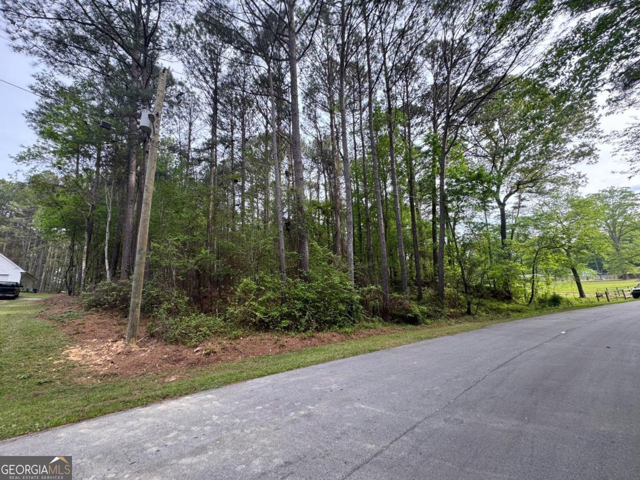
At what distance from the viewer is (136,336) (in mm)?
5312

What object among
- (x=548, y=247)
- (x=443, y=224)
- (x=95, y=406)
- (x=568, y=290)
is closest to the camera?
(x=95, y=406)

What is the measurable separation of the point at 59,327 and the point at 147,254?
374cm

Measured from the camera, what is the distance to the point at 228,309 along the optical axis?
6914mm

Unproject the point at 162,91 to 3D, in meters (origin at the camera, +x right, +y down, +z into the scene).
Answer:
(-3.74, -3.52, 5.85)

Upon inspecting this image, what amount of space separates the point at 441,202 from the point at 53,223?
76.3ft

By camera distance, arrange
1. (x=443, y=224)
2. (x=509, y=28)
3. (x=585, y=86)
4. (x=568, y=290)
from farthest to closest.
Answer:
(x=568, y=290) > (x=443, y=224) > (x=509, y=28) > (x=585, y=86)

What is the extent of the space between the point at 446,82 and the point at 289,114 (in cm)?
762

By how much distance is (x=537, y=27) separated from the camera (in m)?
7.48

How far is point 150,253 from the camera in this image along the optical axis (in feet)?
26.7

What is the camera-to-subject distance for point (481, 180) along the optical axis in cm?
1238

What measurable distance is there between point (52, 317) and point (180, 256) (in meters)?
4.14

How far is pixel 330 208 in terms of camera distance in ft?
52.7

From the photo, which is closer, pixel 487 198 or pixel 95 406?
pixel 95 406

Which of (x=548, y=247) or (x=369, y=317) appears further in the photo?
(x=548, y=247)

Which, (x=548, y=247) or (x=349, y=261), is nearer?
(x=349, y=261)

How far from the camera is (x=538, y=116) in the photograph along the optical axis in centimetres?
469

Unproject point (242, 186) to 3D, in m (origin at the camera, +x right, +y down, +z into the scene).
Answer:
(-4.15, -2.86, 13.30)

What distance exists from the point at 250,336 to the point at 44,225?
64.2 feet

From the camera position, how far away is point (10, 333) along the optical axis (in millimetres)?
5902

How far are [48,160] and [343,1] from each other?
16289 millimetres

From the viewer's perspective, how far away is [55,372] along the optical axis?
4047mm

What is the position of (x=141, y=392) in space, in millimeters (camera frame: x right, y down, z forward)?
(-2364, 2019, 3260)
